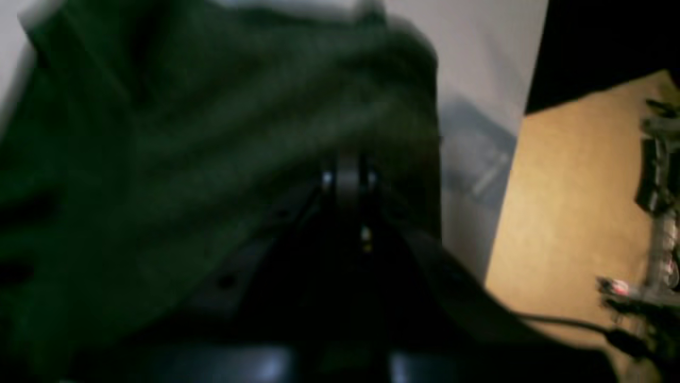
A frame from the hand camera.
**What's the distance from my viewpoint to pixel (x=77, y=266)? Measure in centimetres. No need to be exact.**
14 cm

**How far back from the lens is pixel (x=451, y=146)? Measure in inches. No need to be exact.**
8 in

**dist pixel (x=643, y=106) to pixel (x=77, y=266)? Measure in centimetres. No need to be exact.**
181 cm

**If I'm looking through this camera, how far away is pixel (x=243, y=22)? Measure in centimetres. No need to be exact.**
15 cm

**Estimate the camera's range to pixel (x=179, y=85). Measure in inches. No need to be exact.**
6 in

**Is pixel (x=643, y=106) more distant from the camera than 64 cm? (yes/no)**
yes

